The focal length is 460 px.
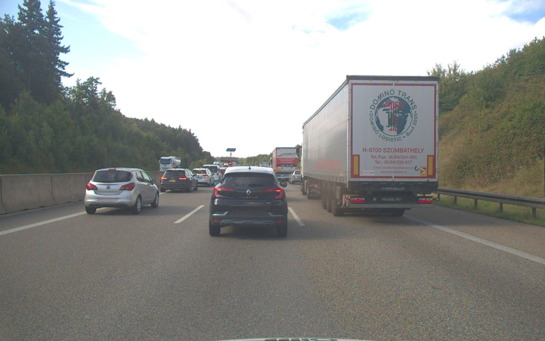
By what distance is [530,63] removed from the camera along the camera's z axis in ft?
143

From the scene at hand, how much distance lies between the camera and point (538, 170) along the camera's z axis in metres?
22.7

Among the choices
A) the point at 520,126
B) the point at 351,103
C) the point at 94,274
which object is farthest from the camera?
the point at 520,126

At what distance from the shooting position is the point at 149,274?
6.71m

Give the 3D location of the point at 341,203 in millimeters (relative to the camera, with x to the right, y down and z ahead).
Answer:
(2093, 1098, 14993)

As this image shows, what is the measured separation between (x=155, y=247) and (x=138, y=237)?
1.62 m

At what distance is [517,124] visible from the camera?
2647 centimetres

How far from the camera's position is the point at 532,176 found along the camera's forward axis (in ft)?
70.0

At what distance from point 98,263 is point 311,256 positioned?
3.56 m

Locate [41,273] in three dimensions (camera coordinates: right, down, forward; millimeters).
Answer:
(-3389, 1449, 6589)

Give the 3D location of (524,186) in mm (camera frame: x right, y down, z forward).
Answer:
(11617, 855, 21466)

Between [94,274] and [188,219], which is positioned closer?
[94,274]

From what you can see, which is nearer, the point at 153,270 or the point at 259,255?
the point at 153,270

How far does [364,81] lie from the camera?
12.5 metres

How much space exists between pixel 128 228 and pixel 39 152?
59.8 metres

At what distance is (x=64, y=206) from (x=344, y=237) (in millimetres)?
12411

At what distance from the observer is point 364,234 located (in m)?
11.1

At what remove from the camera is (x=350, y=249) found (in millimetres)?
8944

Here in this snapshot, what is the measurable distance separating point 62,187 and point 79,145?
2413 inches

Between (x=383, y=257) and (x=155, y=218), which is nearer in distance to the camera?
(x=383, y=257)

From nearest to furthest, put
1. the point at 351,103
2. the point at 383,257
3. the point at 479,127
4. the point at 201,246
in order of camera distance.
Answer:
the point at 383,257 → the point at 201,246 → the point at 351,103 → the point at 479,127

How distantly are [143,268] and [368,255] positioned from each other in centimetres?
395

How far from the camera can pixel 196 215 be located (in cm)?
1488
